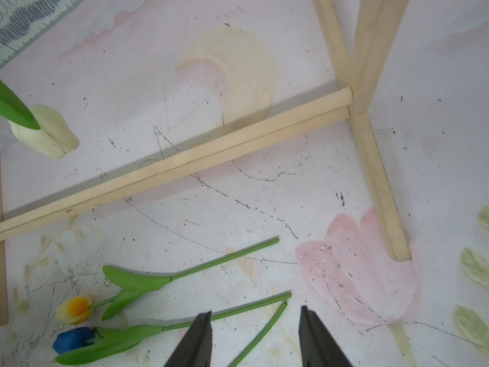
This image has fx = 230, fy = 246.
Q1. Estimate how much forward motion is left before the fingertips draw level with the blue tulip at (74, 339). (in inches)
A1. 4.4 in

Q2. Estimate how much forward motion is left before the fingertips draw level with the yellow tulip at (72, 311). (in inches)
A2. 5.2 in

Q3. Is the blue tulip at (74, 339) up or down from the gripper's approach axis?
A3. Down

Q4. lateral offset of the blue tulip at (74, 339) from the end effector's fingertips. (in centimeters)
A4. 22.6 cm to the left

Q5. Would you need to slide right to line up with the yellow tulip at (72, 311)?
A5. No

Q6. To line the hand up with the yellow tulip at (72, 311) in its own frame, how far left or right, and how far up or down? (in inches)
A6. 9.2 in to the left and 6.5 in down

